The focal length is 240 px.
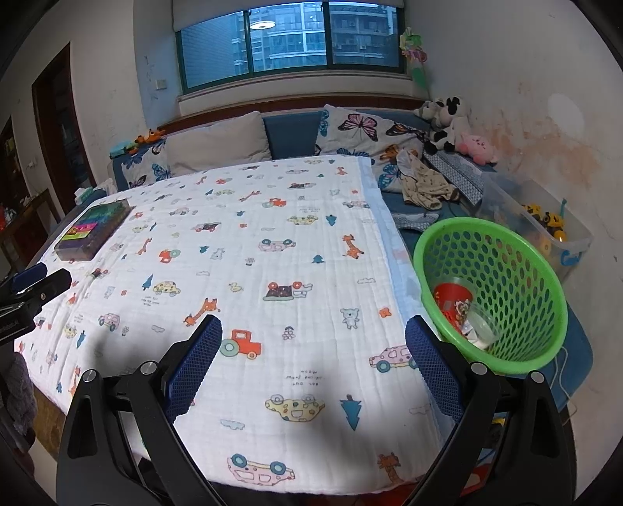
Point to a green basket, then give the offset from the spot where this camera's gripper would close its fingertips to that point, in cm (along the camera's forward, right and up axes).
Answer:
(518, 280), offset (18.0, 36.4, -1.6)

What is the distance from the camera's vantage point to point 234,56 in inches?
59.46

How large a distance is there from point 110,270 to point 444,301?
0.59 metres

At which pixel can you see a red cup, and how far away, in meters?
(454, 302), 0.337 meters

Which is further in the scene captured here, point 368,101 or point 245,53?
point 245,53

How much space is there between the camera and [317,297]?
10.49 inches

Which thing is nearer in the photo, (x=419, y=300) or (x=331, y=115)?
(x=419, y=300)

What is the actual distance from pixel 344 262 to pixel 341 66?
2070mm

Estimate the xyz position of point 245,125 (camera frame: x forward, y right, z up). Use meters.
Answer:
(1.110, -0.362, 0.664)

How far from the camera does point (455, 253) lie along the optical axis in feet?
1.23

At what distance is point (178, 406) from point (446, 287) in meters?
0.41

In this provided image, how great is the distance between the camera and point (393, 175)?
3.529ft

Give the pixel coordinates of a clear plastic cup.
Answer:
[481, 325]

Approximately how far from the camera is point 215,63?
1525 mm

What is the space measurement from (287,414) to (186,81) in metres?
2.52

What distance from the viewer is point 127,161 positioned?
1161 mm

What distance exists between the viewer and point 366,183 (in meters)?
0.48

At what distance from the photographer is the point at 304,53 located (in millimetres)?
1538

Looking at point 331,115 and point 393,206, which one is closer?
point 393,206

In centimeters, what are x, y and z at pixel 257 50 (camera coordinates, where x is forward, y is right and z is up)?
(149.2, -49.0, 174.9)
